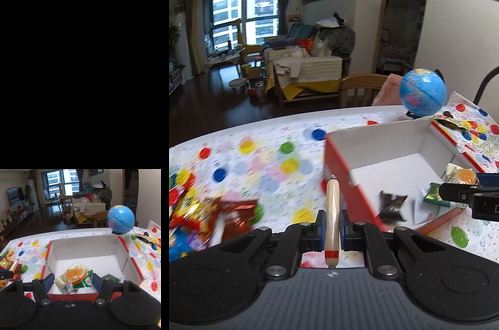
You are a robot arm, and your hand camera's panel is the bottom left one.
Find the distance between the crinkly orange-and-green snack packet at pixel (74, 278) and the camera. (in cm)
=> 12.7
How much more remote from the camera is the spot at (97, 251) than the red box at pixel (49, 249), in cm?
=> 7.5
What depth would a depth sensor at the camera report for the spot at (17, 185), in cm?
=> 250.4
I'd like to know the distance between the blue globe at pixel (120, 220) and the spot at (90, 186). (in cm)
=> 351.4
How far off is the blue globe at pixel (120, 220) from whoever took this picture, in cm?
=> 34.1
